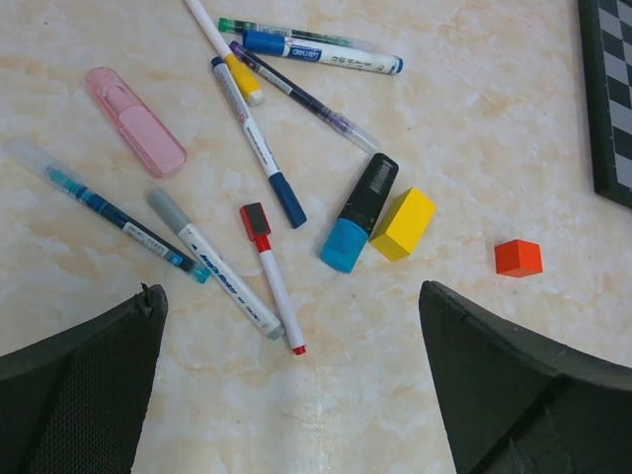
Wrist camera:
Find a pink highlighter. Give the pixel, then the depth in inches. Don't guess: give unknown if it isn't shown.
x=136, y=121, 10.6 in
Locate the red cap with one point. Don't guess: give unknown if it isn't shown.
x=255, y=219
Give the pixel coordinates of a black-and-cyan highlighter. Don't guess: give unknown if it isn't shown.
x=360, y=212
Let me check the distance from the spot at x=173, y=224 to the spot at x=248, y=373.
4.1 in.
